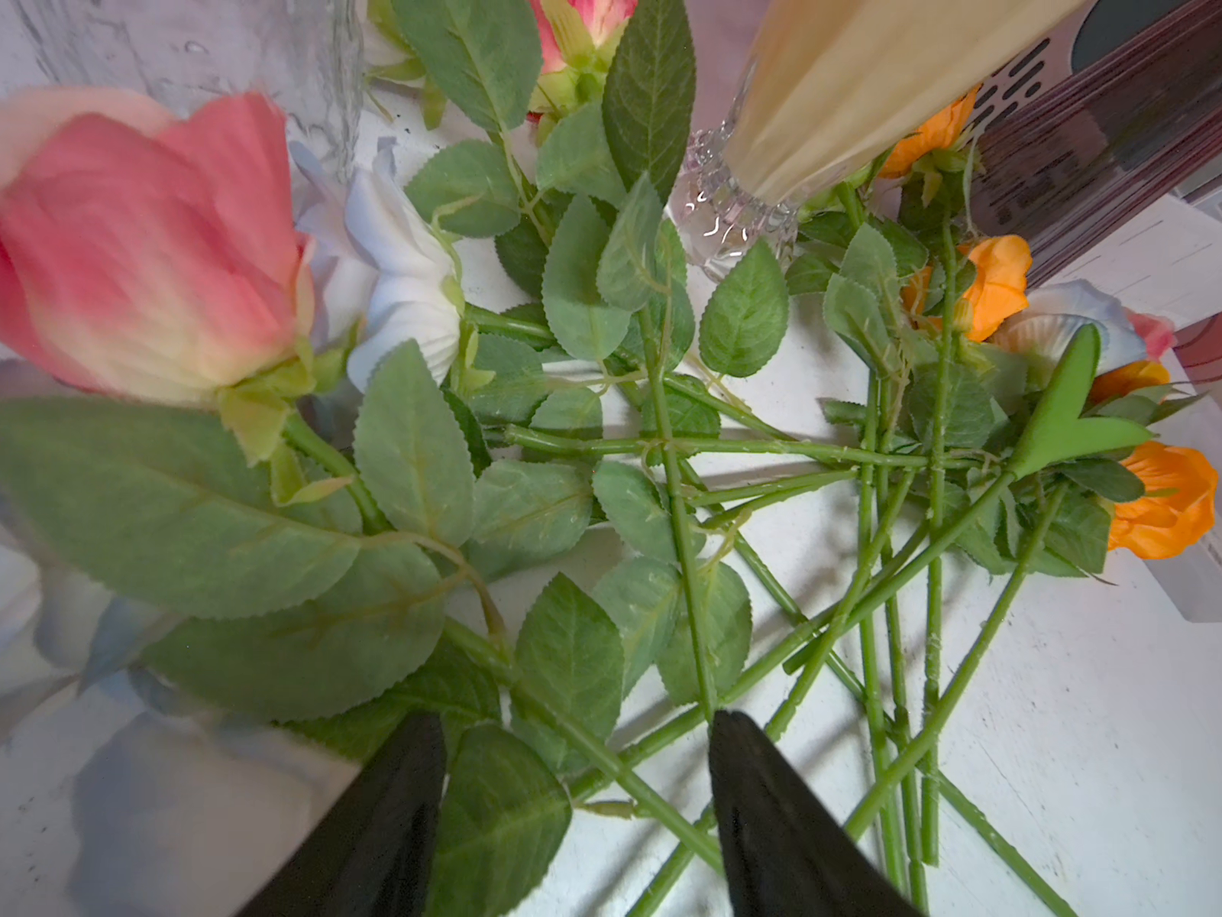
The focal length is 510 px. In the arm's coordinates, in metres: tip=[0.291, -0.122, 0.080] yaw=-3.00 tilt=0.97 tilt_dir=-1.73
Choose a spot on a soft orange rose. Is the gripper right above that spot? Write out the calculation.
Soft orange rose: pixel (995, 297)
Going straight down, the gripper lands at: (527, 735)
Gap right in the picture ≈ 0.276 m
Gap up in the picture ≈ 0.207 m
Picture right, in the arm's axes = (cos(yaw), sin(yaw)) = (cos(-3.00), sin(-3.00)) = (-0.990, -0.141)
Picture up, in the arm's axes = (-sin(yaw), cos(yaw)) = (0.141, -0.990)
Move = gap right · picture right + gap up · picture up = 0.276 · (-0.990, -0.141) + 0.207 · (0.141, -0.990) = (-0.244, -0.244) m
Target = tip + move = (0.291, -0.122) + (-0.244, -0.244) = (0.047, -0.366) m
Distance to move = √((-0.244)² + (-0.244)²) = 0.345 m
Lined up (within 0.02 m)? 0.345 ≥ 0.02, so no
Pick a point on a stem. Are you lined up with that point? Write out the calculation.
Stem: pixel (313, 447)
Going straight down, the gripper lands at: (527, 735)
Gap right in the picture ≈ -0.054 m
Gap up in the picture ≈ 0.053 m
Picture right, in the arm's axes = (cos(yaw), sin(yaw)) = (cos(-3.00), sin(-3.00)) = (-0.990, -0.141)
Picture up, in the arm's axes = (-sin(yaw), cos(yaw)) = (0.141, -0.990)
Move = gap right · picture right + gap up · picture up = -0.054 · (-0.990, -0.141) + 0.053 · (0.141, -0.990) = (0.061, -0.045) m
Target = tip + move = (0.291, -0.122) + (0.061, -0.045) = (0.352, -0.167) m
Distance to move = √(0.061² + (-0.045)²) = 0.076 m
Lined up (within 0.02 m)? 0.076 ≥ 0.02, so no
